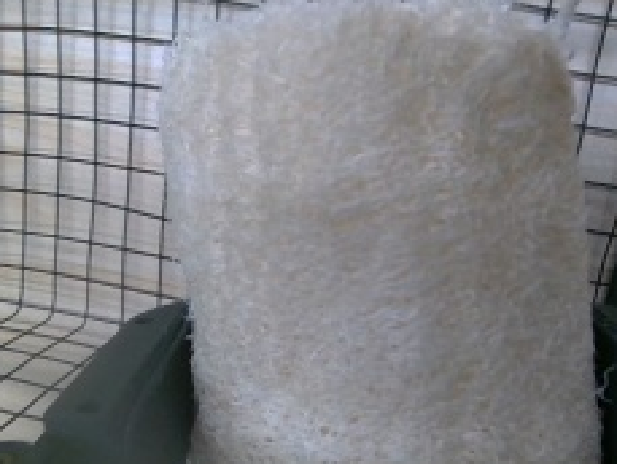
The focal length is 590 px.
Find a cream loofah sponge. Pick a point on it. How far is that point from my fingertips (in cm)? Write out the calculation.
Where the fingertips would meet: pixel (379, 338), depth ≈ 11.2 cm
Cream loofah sponge: pixel (375, 292), depth ≈ 7.2 cm
Forward = object depth - fingertip depth = 7.2 - 11.2 = -4.0 cm
Right of the fingertips ≈ -0.4 cm
Down from the fingertips ≈ -0.8 cm
Distance = √(forward² + right² + down²) = √((-4.0)² + (-0.4)² + (-0.8)²) = 4.1 cm
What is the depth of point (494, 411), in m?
0.075
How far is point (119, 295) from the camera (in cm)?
19.8
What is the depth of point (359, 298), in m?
0.072
